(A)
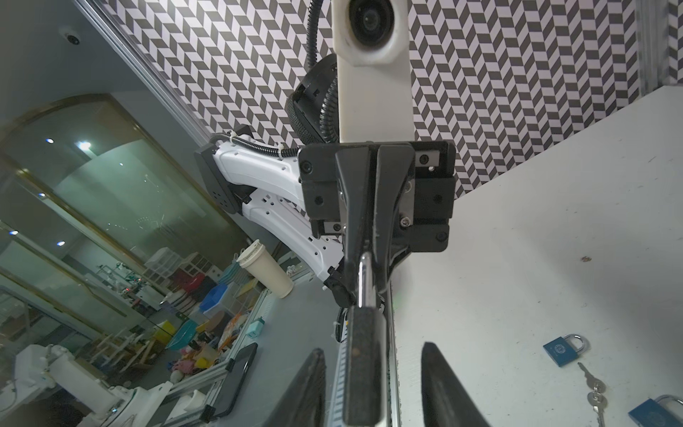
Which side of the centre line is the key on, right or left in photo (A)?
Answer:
right
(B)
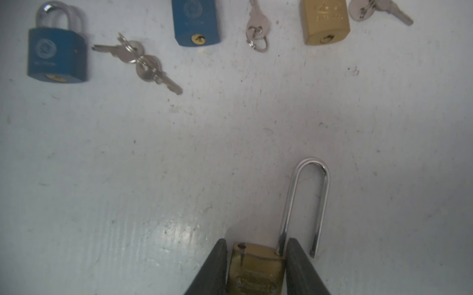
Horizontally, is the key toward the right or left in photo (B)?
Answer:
left
